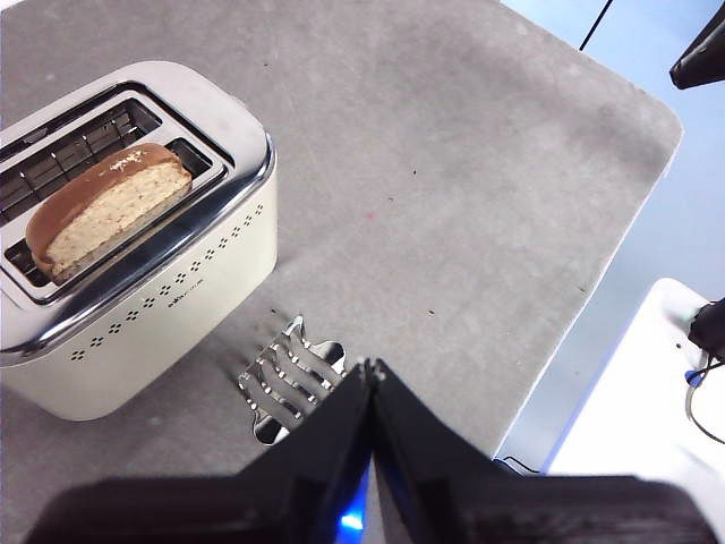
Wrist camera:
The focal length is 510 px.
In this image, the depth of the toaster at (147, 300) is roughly 35.5 cm.
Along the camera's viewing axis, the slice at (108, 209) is 32.0 cm out.
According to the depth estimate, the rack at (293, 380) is 49.5 cm from the camera.
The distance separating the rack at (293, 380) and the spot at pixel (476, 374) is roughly 18.4 cm.
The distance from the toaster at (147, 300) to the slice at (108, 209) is 6.9 cm.
